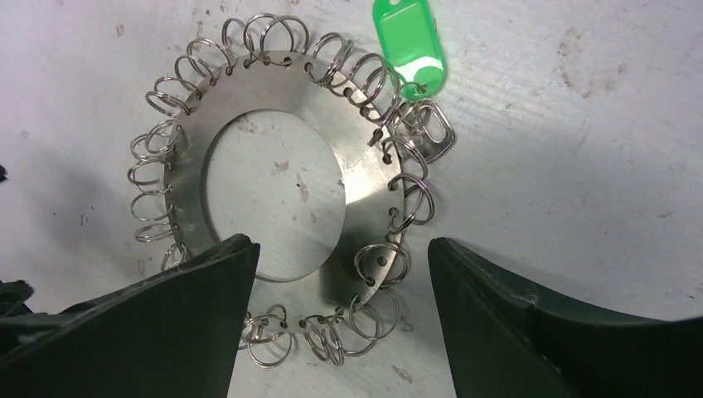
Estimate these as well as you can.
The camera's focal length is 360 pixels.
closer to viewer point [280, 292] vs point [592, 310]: Point [592, 310]
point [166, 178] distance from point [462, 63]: 0.172m
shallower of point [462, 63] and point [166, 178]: Point [462, 63]
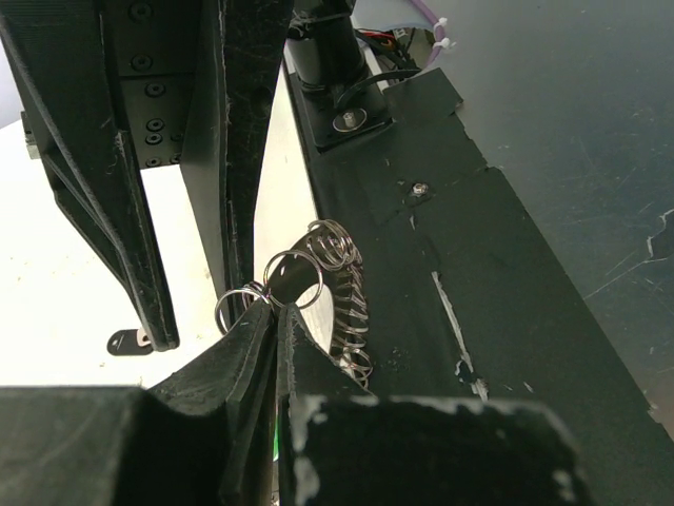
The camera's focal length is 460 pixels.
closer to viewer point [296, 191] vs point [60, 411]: Point [60, 411]
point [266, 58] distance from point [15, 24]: 0.064m
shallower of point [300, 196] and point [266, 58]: Point [266, 58]
